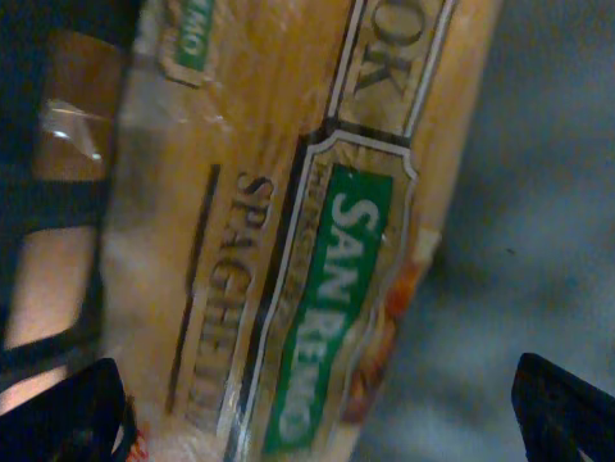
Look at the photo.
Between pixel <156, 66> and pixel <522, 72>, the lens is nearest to pixel <156, 66>.
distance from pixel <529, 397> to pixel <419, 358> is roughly 43 millimetres
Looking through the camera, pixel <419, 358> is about 127 millimetres away.
